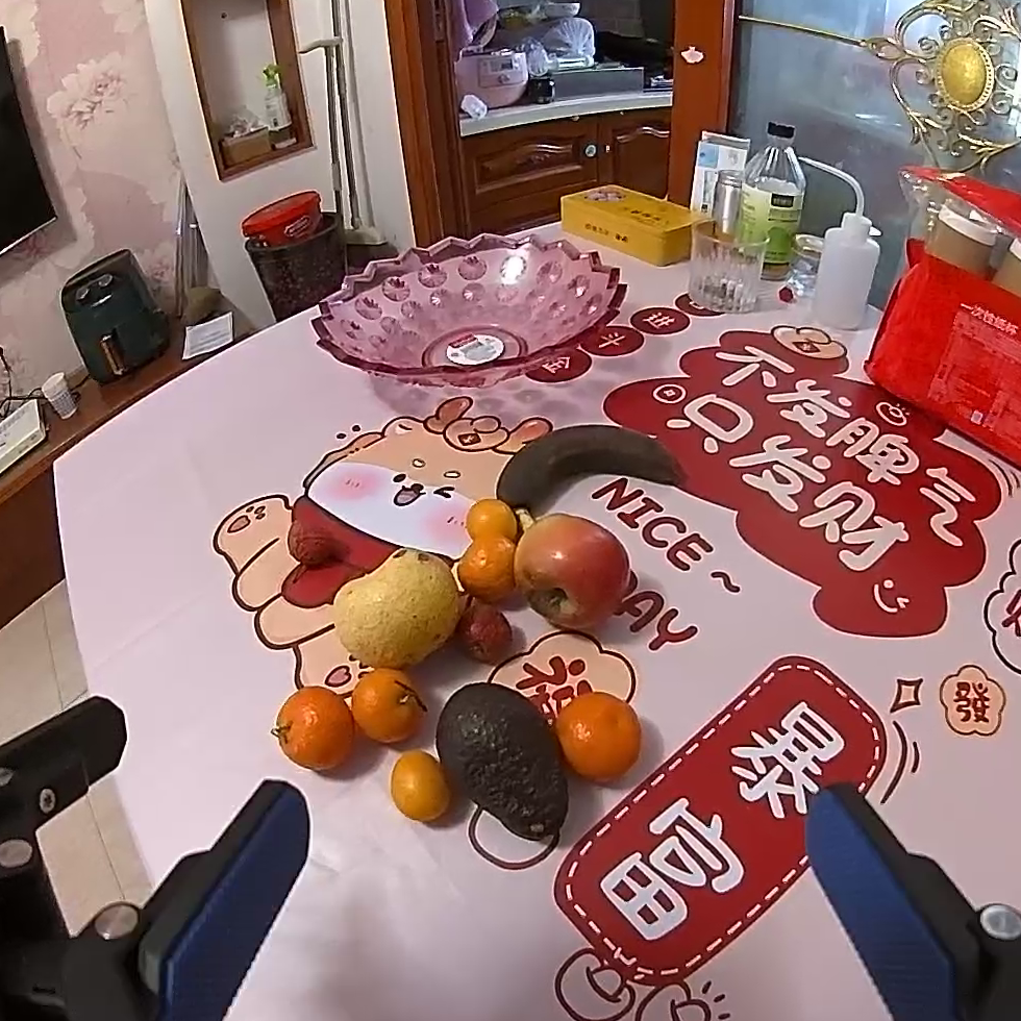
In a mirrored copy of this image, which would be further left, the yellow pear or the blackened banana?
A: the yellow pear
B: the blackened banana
B: the blackened banana
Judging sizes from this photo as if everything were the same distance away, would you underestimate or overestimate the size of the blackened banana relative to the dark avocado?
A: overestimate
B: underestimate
B: underestimate
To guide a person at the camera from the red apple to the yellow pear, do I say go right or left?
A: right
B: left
B: left
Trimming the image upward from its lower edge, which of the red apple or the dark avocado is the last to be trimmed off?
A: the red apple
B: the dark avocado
A: the red apple
